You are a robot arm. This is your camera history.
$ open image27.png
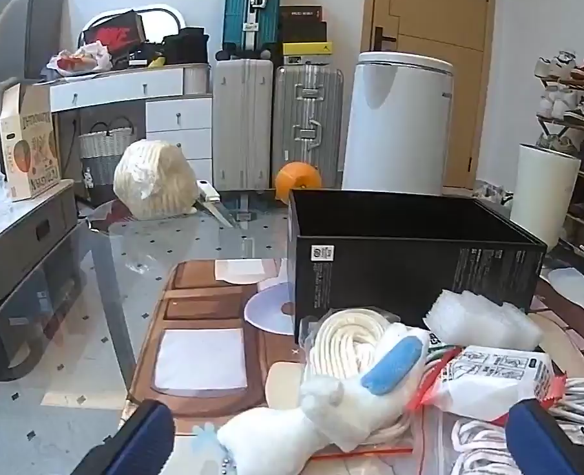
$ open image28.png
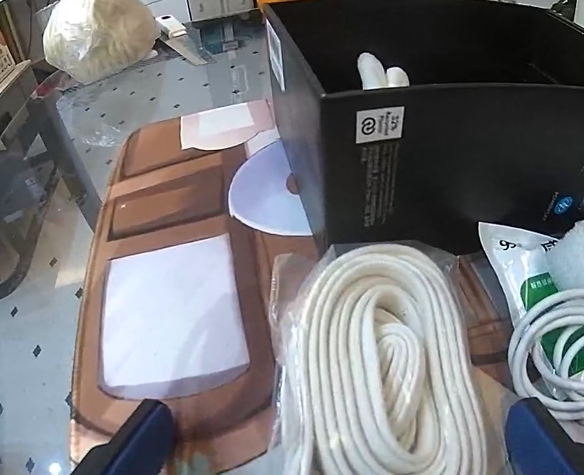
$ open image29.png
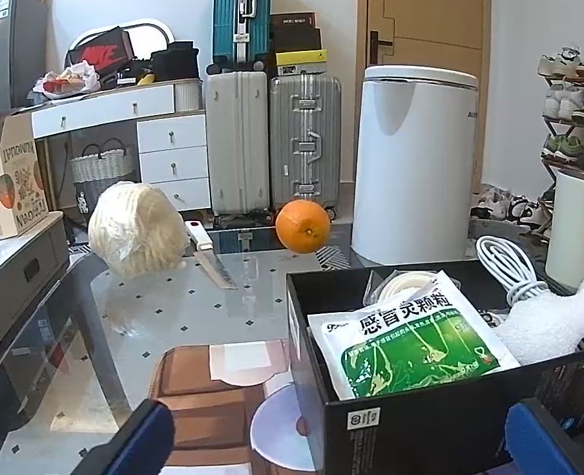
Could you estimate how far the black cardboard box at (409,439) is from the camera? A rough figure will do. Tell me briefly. About 0.15 meters.
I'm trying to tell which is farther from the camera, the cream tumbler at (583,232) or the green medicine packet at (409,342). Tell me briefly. The cream tumbler is further away.
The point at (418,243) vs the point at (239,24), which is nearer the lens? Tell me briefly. The point at (418,243) is closer.
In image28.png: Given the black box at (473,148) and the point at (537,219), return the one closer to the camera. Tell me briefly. Should be the black box at (473,148).
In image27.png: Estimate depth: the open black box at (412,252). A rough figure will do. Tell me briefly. The depth is 0.23 meters.
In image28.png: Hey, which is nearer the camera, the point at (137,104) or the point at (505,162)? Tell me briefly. The point at (505,162), I think.
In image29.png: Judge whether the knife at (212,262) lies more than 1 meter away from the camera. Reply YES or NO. NO
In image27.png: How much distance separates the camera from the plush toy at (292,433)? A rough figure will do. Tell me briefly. Its depth is about 0.16 meters.
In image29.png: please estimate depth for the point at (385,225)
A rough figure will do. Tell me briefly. Roughly 0.44 meters from the viewpoint.
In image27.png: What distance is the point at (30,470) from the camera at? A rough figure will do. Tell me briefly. Its depth is about 0.14 meters.
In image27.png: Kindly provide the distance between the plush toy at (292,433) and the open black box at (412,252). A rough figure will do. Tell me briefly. Straight line: 0.13 meters.
